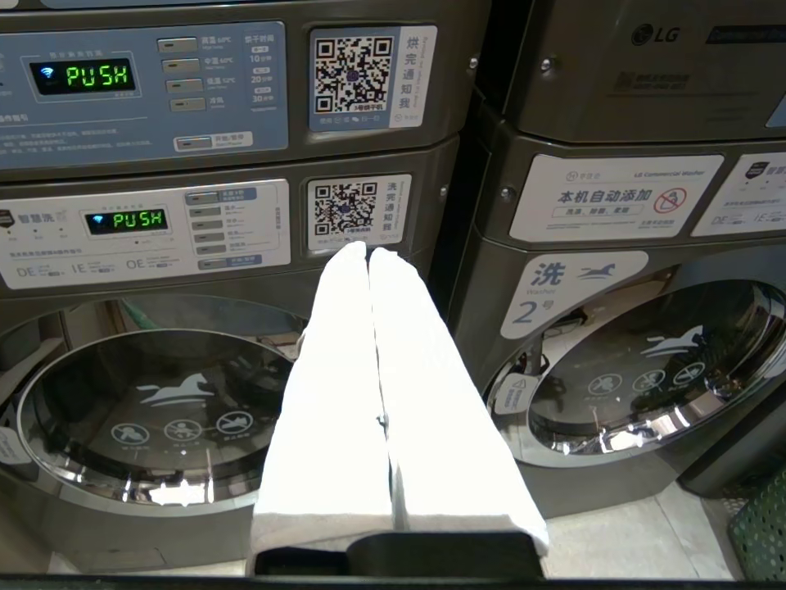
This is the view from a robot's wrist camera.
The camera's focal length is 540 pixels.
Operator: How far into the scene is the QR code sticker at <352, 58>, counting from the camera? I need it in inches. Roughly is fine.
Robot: 17 inches
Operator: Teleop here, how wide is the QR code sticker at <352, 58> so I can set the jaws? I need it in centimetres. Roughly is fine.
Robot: 6 centimetres
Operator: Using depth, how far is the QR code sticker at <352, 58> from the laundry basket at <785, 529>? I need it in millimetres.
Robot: 1280 millimetres
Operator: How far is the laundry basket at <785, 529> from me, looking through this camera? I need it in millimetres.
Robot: 1060 millimetres
